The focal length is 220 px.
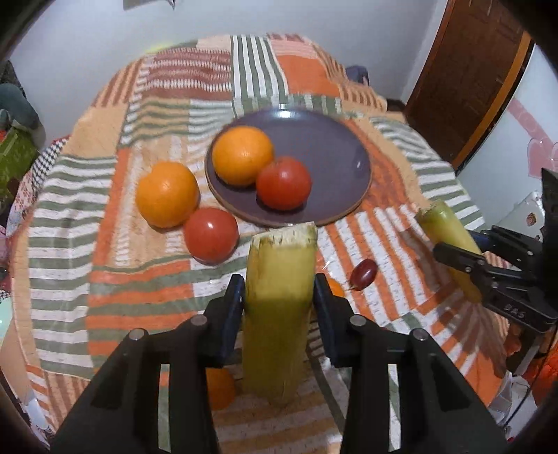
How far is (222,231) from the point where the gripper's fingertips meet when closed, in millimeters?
63

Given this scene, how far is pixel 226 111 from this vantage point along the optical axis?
1.040 ft

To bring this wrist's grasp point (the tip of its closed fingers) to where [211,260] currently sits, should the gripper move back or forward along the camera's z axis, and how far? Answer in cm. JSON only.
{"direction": "forward", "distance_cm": 3.6}

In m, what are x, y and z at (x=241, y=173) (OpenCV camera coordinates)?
(-0.037, -0.050, 0.199)

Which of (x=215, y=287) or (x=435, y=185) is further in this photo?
(x=435, y=185)

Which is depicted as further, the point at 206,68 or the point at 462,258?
the point at 206,68

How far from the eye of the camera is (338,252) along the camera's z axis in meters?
0.19

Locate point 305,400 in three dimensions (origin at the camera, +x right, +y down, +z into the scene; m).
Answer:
(0.018, 0.124, 0.114)

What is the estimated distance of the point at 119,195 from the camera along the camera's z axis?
8.26 inches

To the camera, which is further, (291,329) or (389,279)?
(389,279)

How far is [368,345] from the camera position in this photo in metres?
0.06

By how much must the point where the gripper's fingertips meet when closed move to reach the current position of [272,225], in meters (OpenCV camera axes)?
(-0.007, -0.035, 0.062)

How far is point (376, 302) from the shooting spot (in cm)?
16.4

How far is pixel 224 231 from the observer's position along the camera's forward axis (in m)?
0.16

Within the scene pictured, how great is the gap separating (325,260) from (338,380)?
0.10 meters

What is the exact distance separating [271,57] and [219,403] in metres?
0.58

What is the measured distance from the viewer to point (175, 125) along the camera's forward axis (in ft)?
0.90

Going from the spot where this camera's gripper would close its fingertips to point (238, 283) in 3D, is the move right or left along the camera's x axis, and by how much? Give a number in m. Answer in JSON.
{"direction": "left", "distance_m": 0.021}

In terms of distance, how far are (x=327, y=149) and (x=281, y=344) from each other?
0.757ft

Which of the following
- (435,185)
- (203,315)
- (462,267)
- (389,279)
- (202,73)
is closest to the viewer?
(203,315)

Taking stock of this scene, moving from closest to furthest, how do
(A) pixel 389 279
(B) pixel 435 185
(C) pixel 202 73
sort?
(A) pixel 389 279
(B) pixel 435 185
(C) pixel 202 73

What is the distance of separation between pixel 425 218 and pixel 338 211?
0.276 ft

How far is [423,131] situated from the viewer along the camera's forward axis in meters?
1.56

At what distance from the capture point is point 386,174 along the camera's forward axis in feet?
0.80

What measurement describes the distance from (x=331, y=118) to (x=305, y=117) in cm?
3.6

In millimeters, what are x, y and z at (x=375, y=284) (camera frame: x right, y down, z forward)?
(84, 52, 171)

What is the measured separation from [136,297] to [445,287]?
11.72 inches
